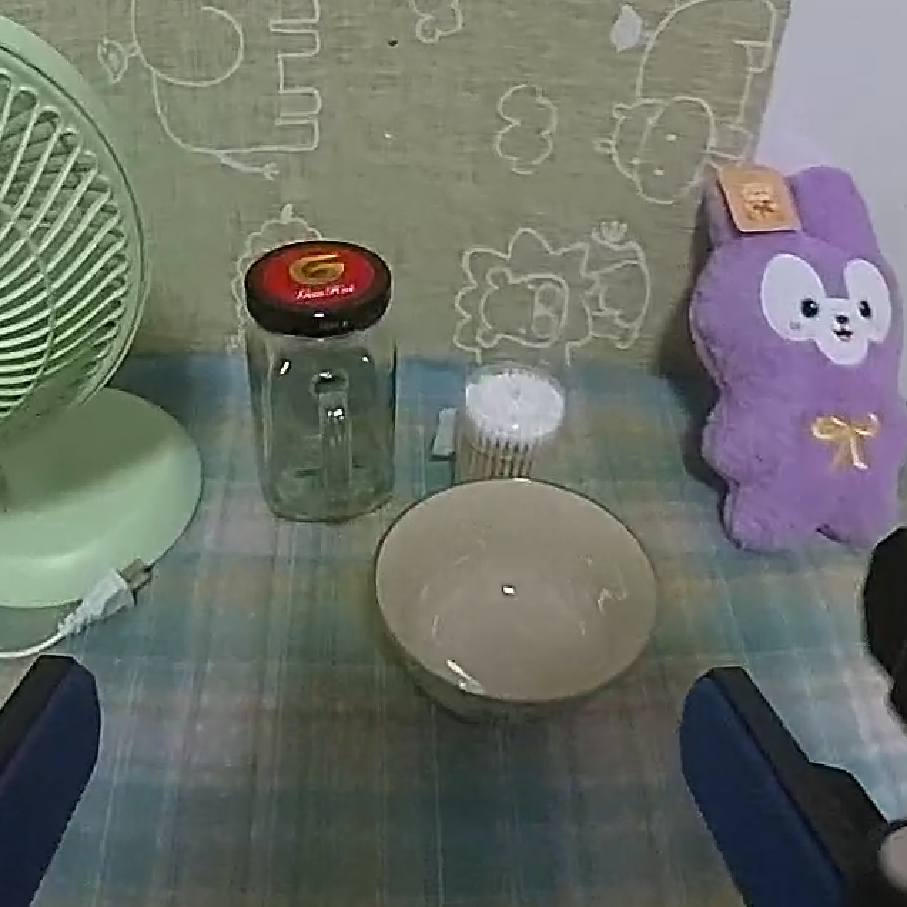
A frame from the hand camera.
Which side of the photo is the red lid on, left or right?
Left.
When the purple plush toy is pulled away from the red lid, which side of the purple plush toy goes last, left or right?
Left.
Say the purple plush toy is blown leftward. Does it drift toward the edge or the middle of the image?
The middle.
